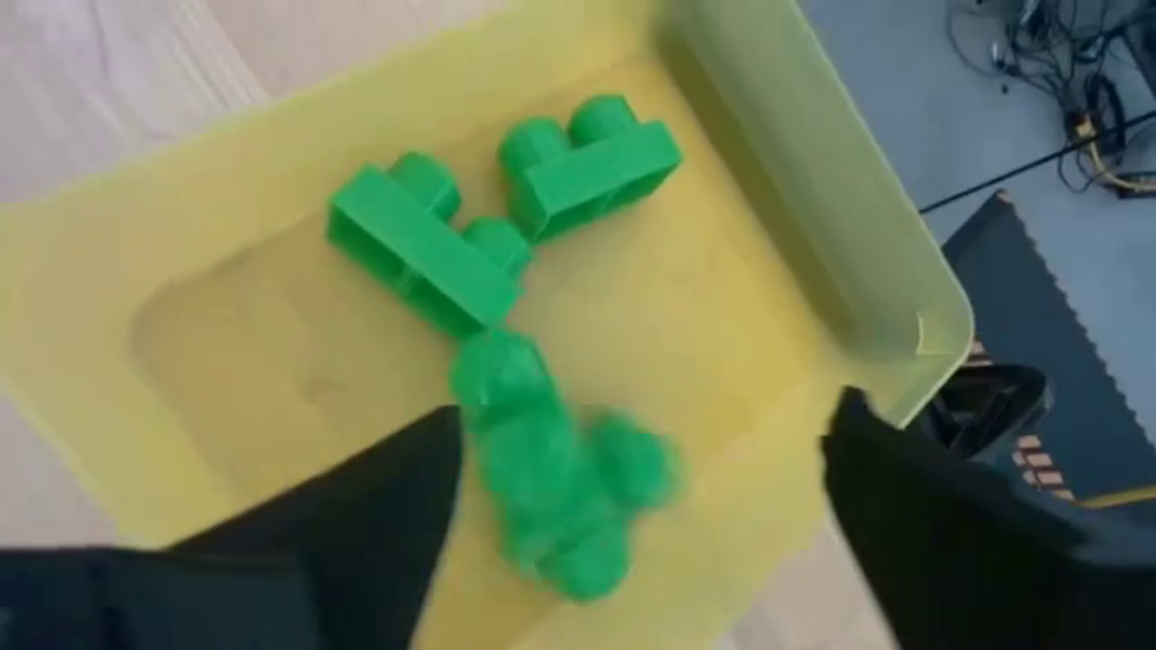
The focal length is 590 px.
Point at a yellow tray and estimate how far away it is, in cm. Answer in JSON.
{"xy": [214, 358], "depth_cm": 17.7}
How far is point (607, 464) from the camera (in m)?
0.198
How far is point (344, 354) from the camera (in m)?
0.190
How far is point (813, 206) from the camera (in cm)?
24.6
